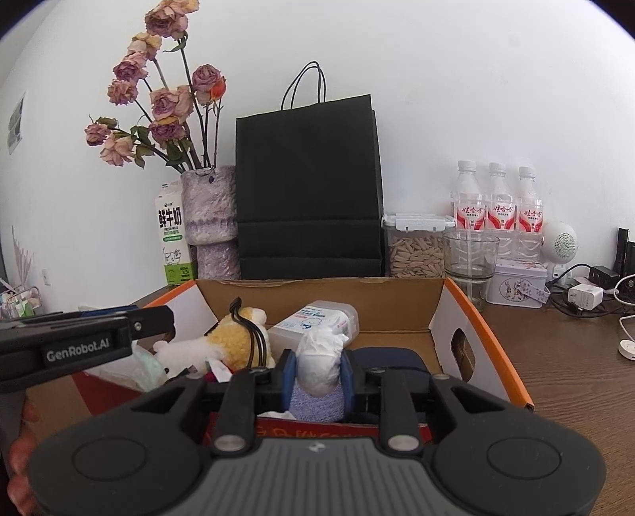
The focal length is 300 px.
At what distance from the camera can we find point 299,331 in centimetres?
28.1

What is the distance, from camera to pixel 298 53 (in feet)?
1.567

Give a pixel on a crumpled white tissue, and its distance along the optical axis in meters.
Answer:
(319, 359), 0.132 meters

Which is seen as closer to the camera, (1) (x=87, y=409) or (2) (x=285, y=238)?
(1) (x=87, y=409)

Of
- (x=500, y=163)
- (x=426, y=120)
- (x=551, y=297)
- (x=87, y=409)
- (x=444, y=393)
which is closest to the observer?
(x=444, y=393)

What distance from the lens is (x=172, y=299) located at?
1.074ft

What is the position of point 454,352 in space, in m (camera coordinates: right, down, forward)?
(0.127, 0.062, 0.252)

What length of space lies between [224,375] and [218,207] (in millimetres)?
413

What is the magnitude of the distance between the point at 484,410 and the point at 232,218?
0.542 meters

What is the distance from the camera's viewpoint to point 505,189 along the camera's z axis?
42.7 centimetres

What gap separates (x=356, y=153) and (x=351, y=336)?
0.913 ft

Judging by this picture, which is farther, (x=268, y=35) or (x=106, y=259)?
(x=106, y=259)

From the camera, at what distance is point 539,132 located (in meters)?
0.396

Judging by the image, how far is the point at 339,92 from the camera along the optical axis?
0.489m

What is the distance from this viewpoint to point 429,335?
33.4cm

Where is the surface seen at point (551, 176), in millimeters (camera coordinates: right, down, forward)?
(459, -219, 417)

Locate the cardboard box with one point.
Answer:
(482, 337)

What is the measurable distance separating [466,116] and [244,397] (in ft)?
1.926

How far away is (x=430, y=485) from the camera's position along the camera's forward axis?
1.64 inches
